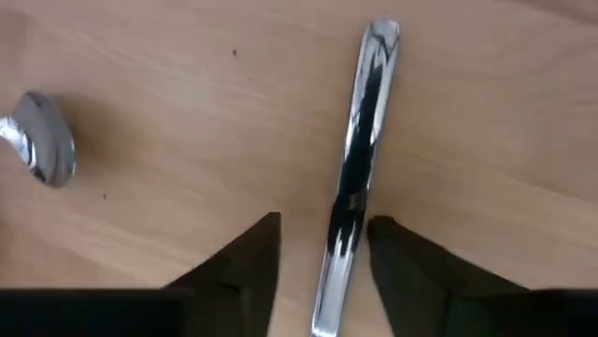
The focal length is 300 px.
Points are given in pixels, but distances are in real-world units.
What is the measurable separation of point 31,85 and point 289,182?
0.321 feet

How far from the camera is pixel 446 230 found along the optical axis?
9.1cm

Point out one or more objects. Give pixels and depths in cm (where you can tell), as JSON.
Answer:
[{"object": "spoon", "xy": [42, 149], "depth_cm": 9.4}, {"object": "handle", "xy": [360, 160]}]

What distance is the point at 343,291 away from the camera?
0.099 m

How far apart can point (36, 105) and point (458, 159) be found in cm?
12.7

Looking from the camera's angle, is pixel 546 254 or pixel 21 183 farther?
pixel 21 183

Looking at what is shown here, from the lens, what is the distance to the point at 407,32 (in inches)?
3.24

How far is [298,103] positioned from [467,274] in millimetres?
63

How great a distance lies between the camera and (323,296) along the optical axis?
10.1 centimetres

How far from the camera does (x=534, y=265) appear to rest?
8.9cm

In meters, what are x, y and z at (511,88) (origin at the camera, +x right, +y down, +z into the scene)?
(0.057, -0.022, 0.081)

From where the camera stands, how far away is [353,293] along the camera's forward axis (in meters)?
0.104

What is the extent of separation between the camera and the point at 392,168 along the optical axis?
90 mm

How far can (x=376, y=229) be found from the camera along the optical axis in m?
0.091

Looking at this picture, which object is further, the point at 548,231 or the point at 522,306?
the point at 548,231

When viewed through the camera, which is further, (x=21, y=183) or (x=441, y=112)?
(x=21, y=183)

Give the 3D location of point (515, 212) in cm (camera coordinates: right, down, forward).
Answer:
(6.2, 1.2, 8.7)

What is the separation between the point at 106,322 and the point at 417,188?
0.081 m
